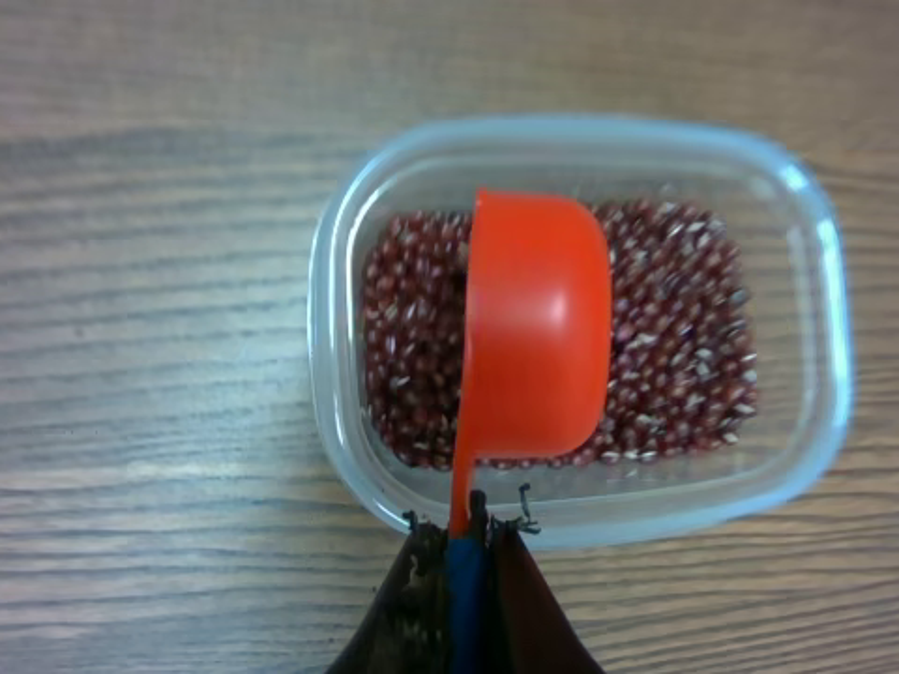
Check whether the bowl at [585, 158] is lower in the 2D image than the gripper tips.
No.
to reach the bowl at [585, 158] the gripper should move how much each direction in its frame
3 cm right, 4 cm up and 11 cm forward from the fingertips.
